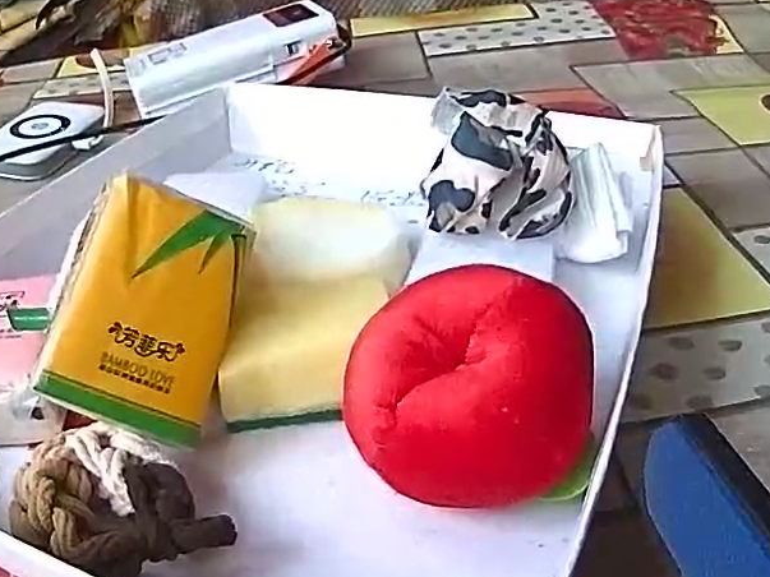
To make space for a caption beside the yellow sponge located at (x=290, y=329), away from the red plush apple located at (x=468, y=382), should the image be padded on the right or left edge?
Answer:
Left.
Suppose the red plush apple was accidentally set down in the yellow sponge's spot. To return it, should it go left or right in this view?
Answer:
Right.
